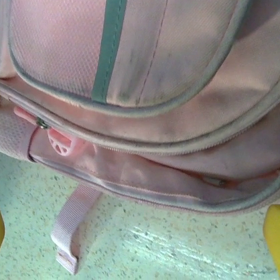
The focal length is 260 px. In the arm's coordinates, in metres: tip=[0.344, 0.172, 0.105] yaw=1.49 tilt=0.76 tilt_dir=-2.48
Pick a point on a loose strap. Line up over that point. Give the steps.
Loose strap: pixel (72, 226)
Spot straight below the gripper: (209, 182)
Error right in the picture ≈ -0.115 m
Error up in the picture ≈ -0.044 m
Picture right, in the arm's axes = (cos(yaw), sin(yaw)) = (cos(1.49), sin(1.49)) = (0.081, 0.997)
Picture up, in the arm's axes = (-sin(yaw), cos(yaw)) = (-0.997, 0.081)
Move = error right × picture right + error up × picture up = -0.115 × (0.081, 0.997) + (-0.044) × (-0.997, 0.081) = (0.035, -0.118) m
New position = tip + move = (0.344, 0.172) + (0.035, -0.118) = (0.379, 0.054) m
Length of the move = √(0.035² + (-0.118)²) = 0.123 m
Lined up to begin with (within 0.02 m)? 0.123 ≥ 0.02, so no
